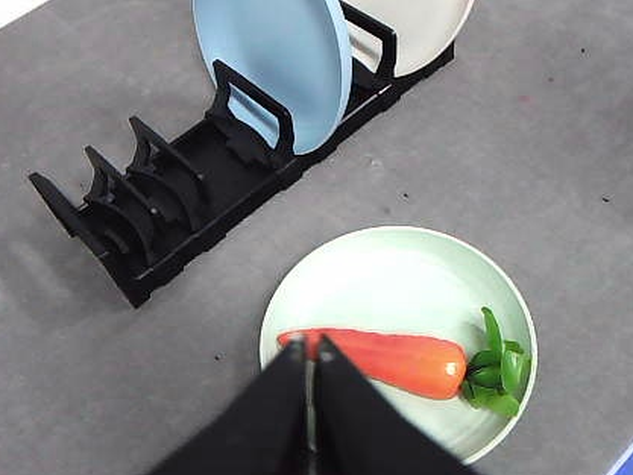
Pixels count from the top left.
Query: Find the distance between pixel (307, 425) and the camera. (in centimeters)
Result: 12 cm
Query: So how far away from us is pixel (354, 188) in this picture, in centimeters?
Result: 62 cm
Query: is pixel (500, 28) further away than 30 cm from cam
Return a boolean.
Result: True
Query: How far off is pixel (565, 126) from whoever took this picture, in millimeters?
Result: 636 mm
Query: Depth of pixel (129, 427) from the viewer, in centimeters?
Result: 52 cm
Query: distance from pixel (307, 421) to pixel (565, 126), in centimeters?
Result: 59 cm
